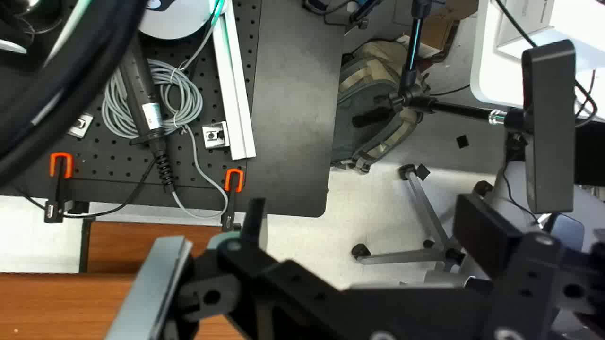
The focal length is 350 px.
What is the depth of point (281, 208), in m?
0.602
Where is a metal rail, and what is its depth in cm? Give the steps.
Pixel: (232, 85)
Endpoints: (219, 81), (244, 78)
Size in pixels = √((244 - 219)² + (81 - 78)²) = 25 px
Real size ≈ 3.8 cm
Distance from the camera = focal length · real size / size in pixels = 350 · 3.8 / 25 = 53.2 cm
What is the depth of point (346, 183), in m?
1.432
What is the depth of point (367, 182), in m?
1.454
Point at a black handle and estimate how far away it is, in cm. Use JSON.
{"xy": [140, 87], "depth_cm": 49.0}
